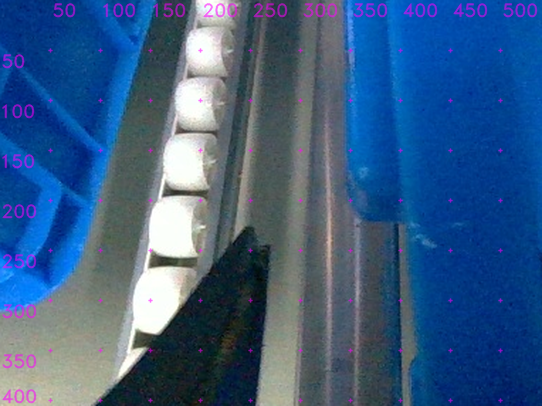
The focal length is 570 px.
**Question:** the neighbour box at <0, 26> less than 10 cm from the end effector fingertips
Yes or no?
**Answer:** no

